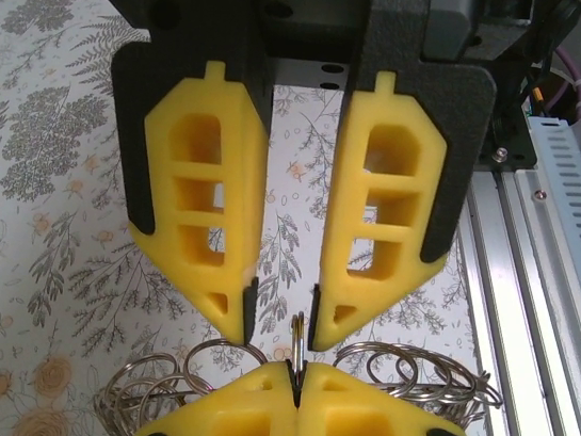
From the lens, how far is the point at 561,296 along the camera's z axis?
324mm

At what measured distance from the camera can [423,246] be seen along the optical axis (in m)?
0.089

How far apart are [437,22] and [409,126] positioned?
0.74 inches

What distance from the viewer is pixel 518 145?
1.298 feet

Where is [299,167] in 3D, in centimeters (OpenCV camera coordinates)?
(0.8, -4.7, 39.9)

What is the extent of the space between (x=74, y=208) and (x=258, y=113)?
337 millimetres

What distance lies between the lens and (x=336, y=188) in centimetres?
8.8

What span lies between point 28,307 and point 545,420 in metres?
0.398

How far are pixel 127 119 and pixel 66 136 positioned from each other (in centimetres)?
40.2

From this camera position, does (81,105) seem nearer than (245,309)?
No

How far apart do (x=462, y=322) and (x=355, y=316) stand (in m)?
0.255

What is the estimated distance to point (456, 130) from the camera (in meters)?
0.082

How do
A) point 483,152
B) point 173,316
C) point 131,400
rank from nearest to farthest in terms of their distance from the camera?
point 131,400, point 173,316, point 483,152

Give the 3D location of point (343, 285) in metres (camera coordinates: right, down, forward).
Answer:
(0.012, 0.015, 0.092)

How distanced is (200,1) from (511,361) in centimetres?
31.9

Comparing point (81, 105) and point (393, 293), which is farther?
point (81, 105)

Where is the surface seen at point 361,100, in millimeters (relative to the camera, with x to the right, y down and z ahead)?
(14, -23, 81)

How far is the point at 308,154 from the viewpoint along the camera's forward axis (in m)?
0.407

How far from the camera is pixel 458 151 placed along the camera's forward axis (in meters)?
0.083

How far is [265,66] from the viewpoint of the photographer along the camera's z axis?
0.376 ft

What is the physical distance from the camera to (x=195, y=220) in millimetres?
91

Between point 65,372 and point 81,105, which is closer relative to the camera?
point 65,372

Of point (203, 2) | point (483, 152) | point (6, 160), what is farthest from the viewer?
point (6, 160)
